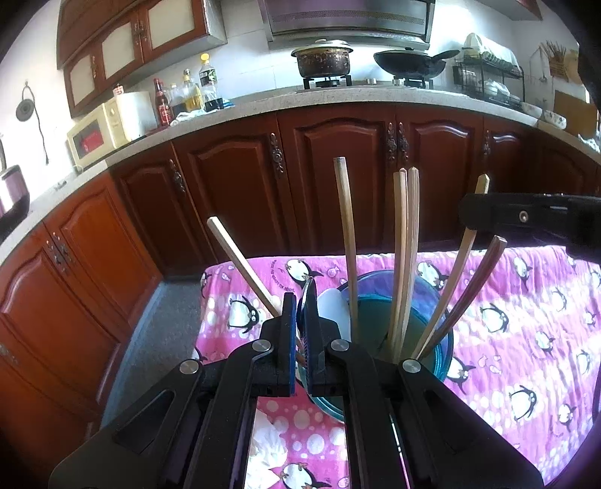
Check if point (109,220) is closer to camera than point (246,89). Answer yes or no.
yes
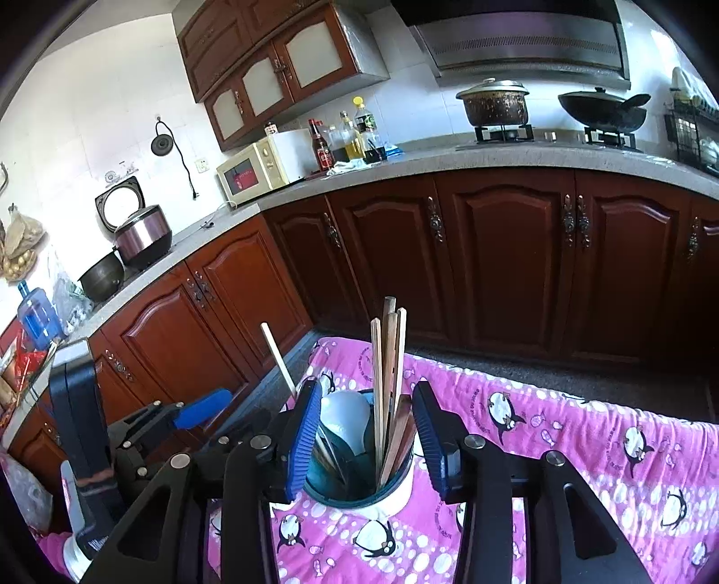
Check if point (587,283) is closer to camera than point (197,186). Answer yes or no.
yes
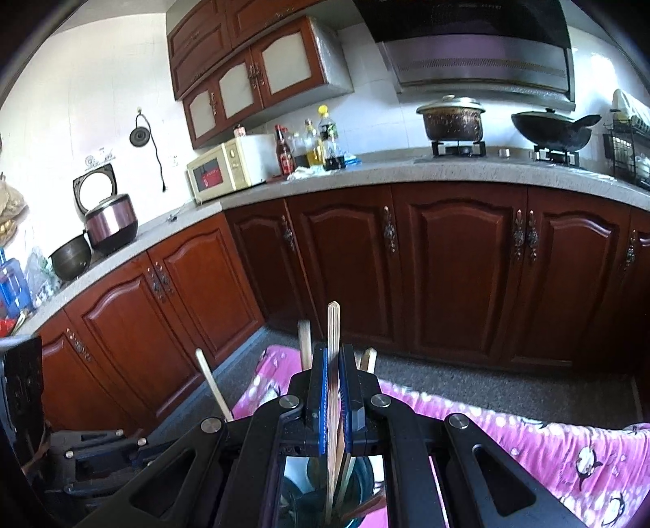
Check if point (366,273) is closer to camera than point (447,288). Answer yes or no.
no
